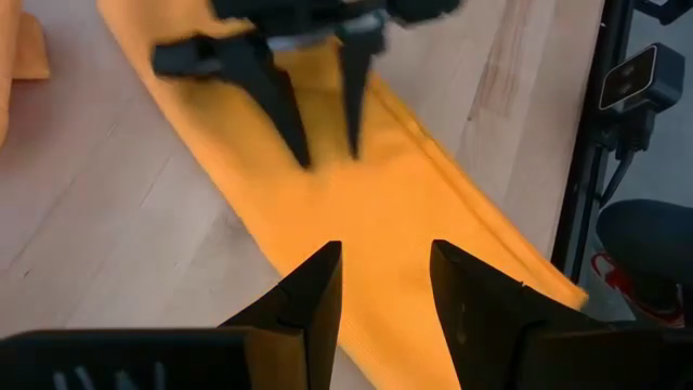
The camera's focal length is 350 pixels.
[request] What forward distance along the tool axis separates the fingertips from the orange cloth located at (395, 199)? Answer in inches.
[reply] Around 6 inches.
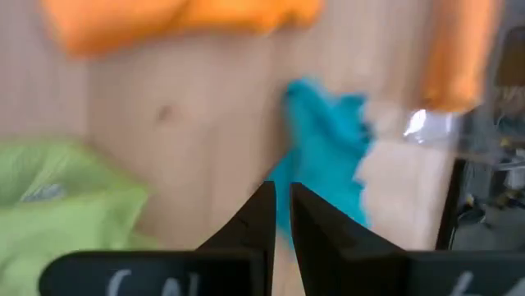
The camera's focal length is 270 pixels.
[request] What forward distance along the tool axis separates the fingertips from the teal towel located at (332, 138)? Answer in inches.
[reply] Around 6 inches.
